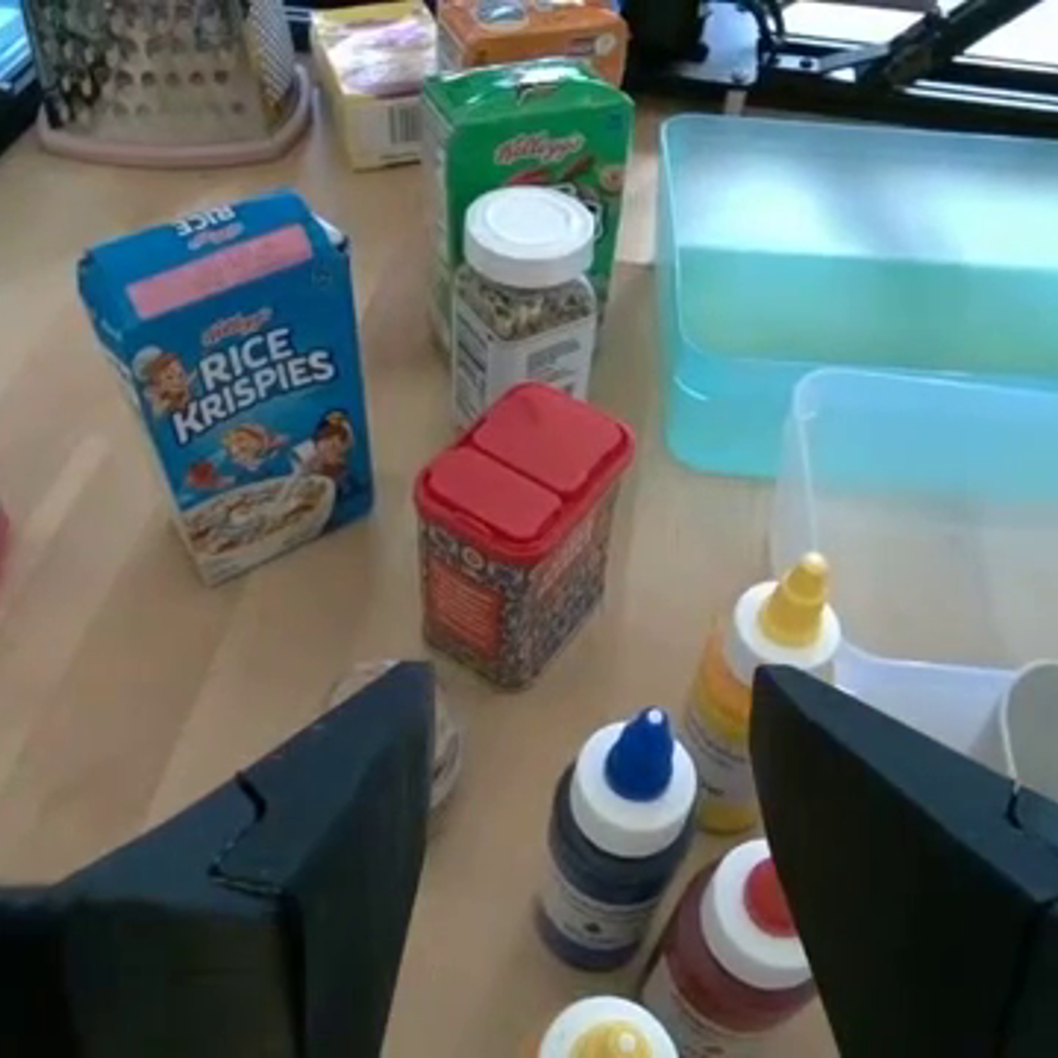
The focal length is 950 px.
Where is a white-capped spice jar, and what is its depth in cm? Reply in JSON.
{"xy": [524, 336], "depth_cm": 34.3}
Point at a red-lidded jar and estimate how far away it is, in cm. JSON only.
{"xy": [515, 495], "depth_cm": 28.5}
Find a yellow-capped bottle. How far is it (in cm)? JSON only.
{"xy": [777, 630], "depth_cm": 23.6}
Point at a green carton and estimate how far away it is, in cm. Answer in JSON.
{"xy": [530, 119], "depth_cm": 35.4}
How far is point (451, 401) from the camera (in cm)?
43.0
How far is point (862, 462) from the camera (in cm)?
37.8
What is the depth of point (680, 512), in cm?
39.2
